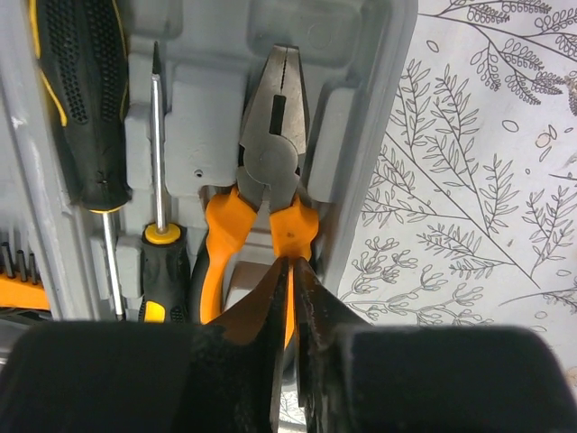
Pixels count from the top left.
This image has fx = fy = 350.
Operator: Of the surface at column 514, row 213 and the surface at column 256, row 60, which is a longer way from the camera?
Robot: surface at column 514, row 213
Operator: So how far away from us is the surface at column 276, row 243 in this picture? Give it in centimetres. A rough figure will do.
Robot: 14
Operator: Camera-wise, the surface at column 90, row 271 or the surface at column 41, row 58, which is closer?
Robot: surface at column 41, row 58
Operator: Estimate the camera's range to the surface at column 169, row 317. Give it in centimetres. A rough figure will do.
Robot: 17
